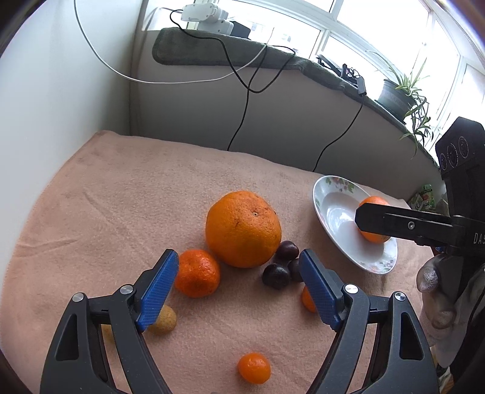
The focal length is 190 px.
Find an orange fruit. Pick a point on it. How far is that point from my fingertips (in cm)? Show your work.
Where the fingertips would meet: pixel (238, 250), depth: about 13.1 cm
Orange fruit: pixel (243, 229), depth: about 14.6 cm
Forward = object depth - fingertip depth = 14.6 - 13.1 = 1.5 cm
Right of the fingertips: about 0.3 cm
Down from the fingertips: about -1.3 cm
Total distance = sqrt(forward^2 + right^2 + down^2) = sqrt(1.5^2 + 0.3^2 + (-1.3)^2) = 2.0 cm
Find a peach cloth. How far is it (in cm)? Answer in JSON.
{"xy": [128, 198], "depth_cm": 18.7}
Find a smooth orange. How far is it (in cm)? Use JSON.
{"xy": [376, 238], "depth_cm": 22.1}
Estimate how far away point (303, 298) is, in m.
0.158
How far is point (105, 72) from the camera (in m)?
0.200
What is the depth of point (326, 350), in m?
0.124
